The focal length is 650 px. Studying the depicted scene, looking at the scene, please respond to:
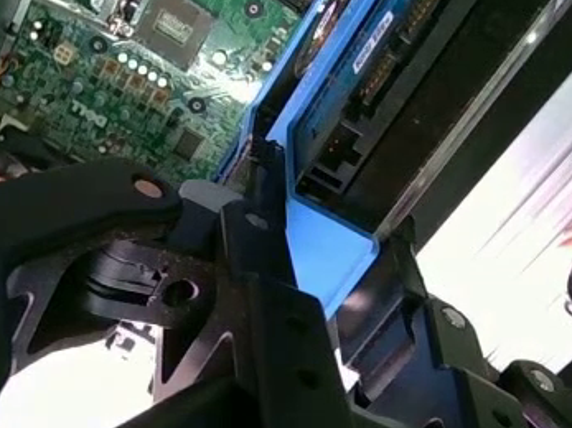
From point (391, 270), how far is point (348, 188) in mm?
23

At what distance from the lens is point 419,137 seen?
0.478 feet

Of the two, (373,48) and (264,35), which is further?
(264,35)

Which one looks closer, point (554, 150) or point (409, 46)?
point (409, 46)

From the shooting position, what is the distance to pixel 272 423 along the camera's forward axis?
72mm

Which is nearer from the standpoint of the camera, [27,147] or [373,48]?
[373,48]

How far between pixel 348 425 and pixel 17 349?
47mm

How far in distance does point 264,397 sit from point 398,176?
84 mm

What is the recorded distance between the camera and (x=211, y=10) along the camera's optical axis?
0.423m

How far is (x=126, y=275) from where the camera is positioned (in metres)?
0.104

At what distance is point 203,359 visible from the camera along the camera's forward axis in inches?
3.97

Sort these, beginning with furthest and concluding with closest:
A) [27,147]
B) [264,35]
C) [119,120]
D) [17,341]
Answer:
[119,120] > [264,35] > [27,147] > [17,341]

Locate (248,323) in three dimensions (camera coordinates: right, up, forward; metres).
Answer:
(-0.005, -0.015, 0.088)

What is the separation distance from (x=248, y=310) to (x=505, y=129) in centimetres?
22.6

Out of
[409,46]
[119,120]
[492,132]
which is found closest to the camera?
[409,46]

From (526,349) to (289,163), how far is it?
0.463 metres

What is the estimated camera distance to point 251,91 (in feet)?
1.465

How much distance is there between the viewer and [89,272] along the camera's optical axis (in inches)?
4.01

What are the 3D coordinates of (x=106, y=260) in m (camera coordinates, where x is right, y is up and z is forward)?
(-0.028, -0.007, 0.102)

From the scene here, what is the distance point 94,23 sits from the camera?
43.0cm

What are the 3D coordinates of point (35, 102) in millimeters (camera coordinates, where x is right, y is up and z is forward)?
(-174, 77, 455)

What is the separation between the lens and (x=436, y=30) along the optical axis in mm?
136
